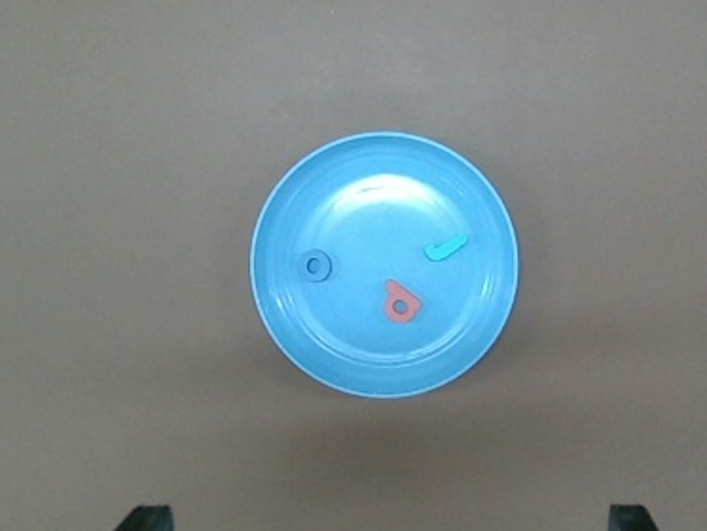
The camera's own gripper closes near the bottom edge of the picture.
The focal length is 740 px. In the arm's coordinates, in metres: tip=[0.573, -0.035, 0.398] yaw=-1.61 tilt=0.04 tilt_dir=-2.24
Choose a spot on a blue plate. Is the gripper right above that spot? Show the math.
Blue plate: at (368, 186)
Going straight down, the gripper lands at: (411, 268)
Error right in the picture ≈ -0.030 m
Error up in the picture ≈ 0.063 m
Picture right, in the arm's axes = (cos(yaw), sin(yaw)) = (cos(-1.61), sin(-1.61)) = (-0.039, -0.999)
Picture up, in the arm's axes = (-sin(yaw), cos(yaw)) = (0.999, -0.039)
Move = error right × picture right + error up × picture up = -0.030 × (-0.039, -0.999) + 0.063 × (0.999, -0.039) = (0.064, 0.028) m
New position = tip + move = (0.573, -0.035) + (0.064, 0.028) = (0.637, -0.007) m
Length of the move = √(0.064² + 0.028²) = 0.070 m
Lined up (within 0.02 m)? 0.070 ≥ 0.02, so no
